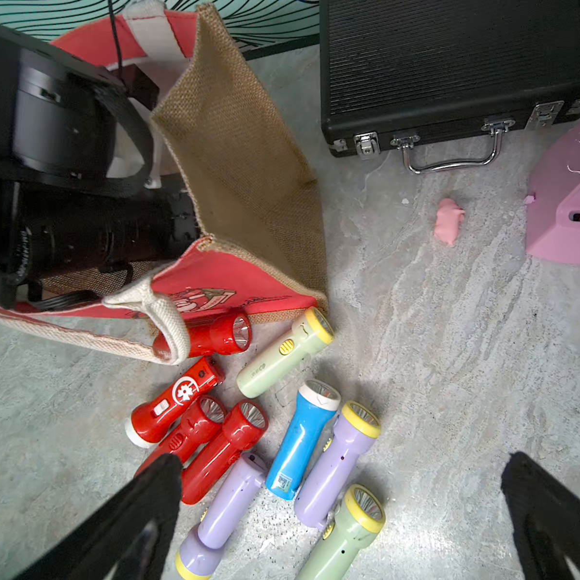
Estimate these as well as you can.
Need the left-right offset of the blue flashlight near (318, 397) wrt the fingertips. Give it in inches.
0.7 in to the left
left or right for the frontmost pale green flashlight near (354, 528)
(A) left
(B) right
B
Which way to the lilac flashlight near (357, 427) from the tool tip, left or right?
(A) right
(B) left
A
From the tips of the fingers, how far forward along the approach axis is the lilac flashlight near (357, 427)?
(A) 6.9 in
(B) 1.8 in
(C) 3.6 in
A
